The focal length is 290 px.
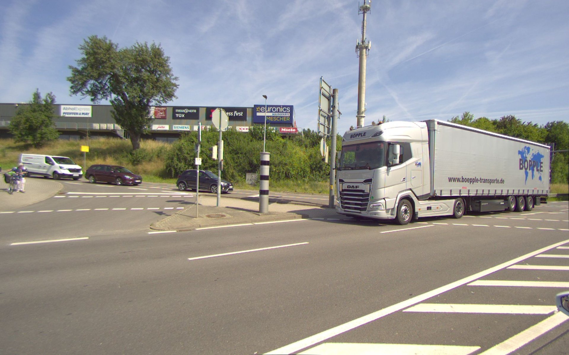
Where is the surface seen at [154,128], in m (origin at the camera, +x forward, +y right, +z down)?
(51.68, -23.42, -8.76)

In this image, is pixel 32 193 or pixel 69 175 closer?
pixel 32 193

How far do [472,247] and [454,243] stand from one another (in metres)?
0.39

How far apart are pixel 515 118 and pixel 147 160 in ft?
301

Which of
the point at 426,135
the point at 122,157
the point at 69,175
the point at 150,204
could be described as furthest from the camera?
the point at 122,157

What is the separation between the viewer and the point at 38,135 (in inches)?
1720

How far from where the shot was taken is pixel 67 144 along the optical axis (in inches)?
1748

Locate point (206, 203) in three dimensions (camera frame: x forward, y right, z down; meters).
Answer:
(14.51, -3.98, 1.13)

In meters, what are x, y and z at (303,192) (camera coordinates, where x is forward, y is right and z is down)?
(25.09, 1.49, 1.07)

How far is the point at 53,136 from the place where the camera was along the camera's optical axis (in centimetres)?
4486

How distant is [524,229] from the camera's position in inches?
376

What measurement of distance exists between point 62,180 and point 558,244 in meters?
27.7

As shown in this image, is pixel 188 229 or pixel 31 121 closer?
pixel 188 229

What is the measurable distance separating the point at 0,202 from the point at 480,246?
1855 centimetres

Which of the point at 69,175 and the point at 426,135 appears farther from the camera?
the point at 69,175

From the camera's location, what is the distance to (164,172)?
30488 mm

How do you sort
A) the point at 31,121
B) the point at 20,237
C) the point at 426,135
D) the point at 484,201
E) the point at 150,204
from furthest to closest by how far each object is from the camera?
the point at 31,121, the point at 484,201, the point at 150,204, the point at 426,135, the point at 20,237

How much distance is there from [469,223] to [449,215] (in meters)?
2.17

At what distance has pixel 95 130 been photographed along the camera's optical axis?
54.4m

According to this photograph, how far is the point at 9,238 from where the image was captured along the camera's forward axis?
7.38m

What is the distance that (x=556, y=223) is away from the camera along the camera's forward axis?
11.0m

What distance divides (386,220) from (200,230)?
6.98m

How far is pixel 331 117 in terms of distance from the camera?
15465mm
